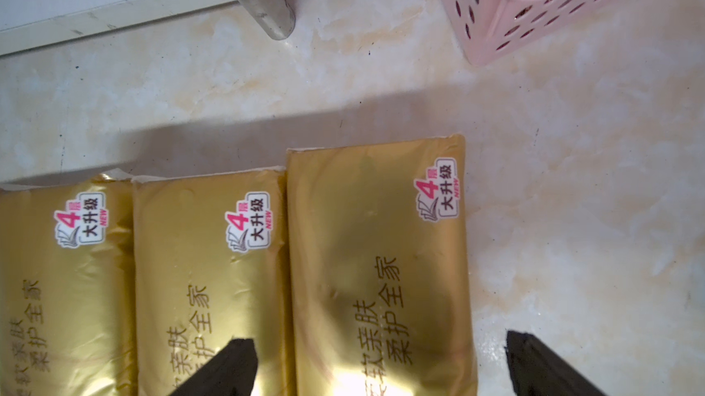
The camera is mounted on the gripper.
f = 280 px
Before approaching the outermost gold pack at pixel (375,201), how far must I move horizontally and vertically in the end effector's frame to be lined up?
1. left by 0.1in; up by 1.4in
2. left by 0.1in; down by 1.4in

1

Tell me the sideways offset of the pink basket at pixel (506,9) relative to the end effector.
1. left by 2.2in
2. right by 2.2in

2

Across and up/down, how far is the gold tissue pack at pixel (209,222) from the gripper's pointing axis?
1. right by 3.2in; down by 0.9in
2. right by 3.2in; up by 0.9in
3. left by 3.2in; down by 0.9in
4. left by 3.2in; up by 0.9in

4

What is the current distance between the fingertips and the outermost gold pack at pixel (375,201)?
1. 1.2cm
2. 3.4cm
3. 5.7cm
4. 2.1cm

3

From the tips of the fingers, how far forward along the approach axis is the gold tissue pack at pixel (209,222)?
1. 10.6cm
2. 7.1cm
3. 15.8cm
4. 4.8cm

4

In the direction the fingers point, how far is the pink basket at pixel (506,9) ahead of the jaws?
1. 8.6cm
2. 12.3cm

1

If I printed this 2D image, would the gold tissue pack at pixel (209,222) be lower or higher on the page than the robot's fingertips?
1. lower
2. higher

2

